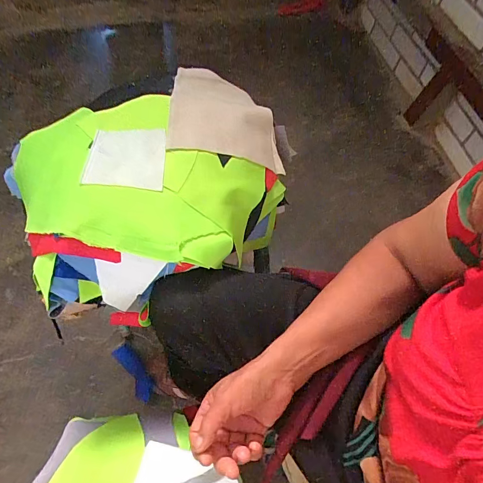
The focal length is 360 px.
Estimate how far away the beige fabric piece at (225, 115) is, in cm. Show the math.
Edge pixels: (166, 138), (283, 165)
Actual span ≈ 20.3 cm
Span in the image = √((283 - 166)² + (165 - 138)²) = 120 px
Depth = focal length × actual span / span in the image = 360 × 20.3 / 120 = 60.9 cm
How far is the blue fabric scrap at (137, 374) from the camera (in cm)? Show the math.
Edge pixels: (120, 345), (151, 399)
Actual span ≈ 14.6 cm
Span in the image = √((151 - 120)² + (399 - 345)²) = 62 px
Depth = focal length × actual span / span in the image = 360 × 14.6 / 62 = 84.8 cm
